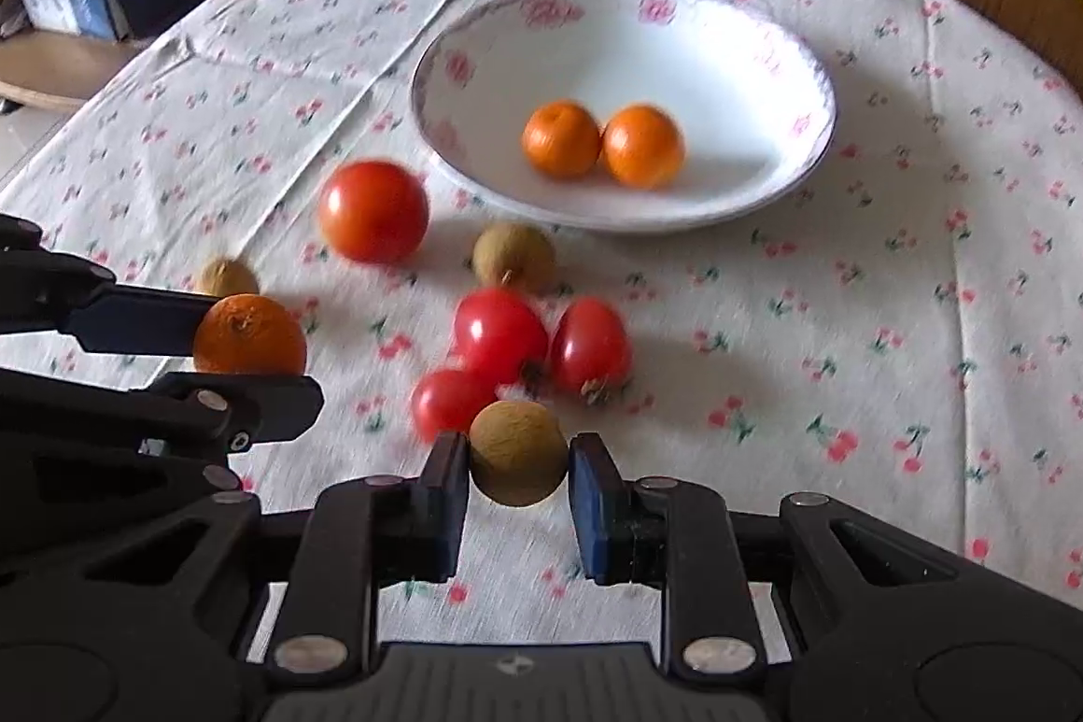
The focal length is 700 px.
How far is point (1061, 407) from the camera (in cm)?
20.3
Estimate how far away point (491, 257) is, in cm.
24.5
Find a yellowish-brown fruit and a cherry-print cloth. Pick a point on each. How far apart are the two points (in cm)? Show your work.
Yellowish-brown fruit: pixel (521, 458), depth ≈ 13.7 cm
Cherry-print cloth: pixel (921, 340), depth ≈ 23.1 cm
Gap across the image ≈ 15.3 cm
Depth gap = 23.1 - 13.7 = 9.4 cm
Straight-line distance = √(gap across the image² + depth gap²) = √(15.3² + 9.4²) = 18.0 cm
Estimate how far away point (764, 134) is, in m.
0.29
